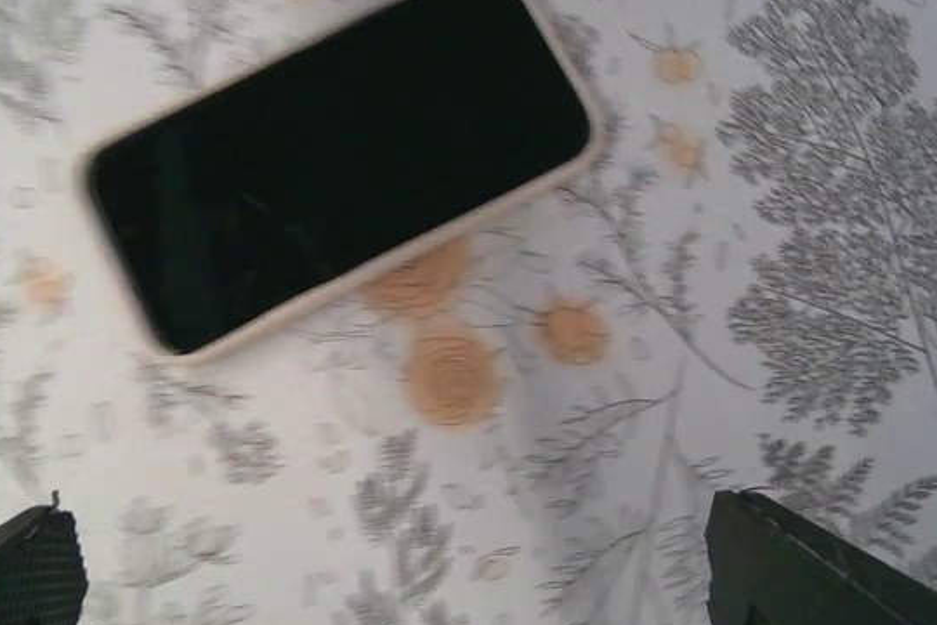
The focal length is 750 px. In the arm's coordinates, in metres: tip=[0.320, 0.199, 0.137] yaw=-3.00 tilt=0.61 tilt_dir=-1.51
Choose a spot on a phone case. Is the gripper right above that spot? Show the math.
Phone case: at (342, 285)
Spot straight below the gripper: (380, 466)
Offset right in the picture ≈ -0.011 m
Offset up in the picture ≈ 0.052 m
Picture right, in the arm's axes = (cos(yaw), sin(yaw)) = (cos(-3.00), sin(-3.00)) = (-0.990, -0.141)
Picture up, in the arm's axes = (-sin(yaw), cos(yaw)) = (0.141, -0.990)
Move = offset right * picture right + offset up * picture up = -0.011 * (-0.990, -0.141) + 0.052 * (0.141, -0.990) = (0.018, -0.050) m
Goal = tip + move = (0.320, 0.199) + (0.018, -0.050) = (0.338, 0.149) m
Distance to move = sqrt(0.018^2 + (-0.050)^2) = 0.053 m
Lined up (within 0.02 m)? 0.053 >= 0.02, so no
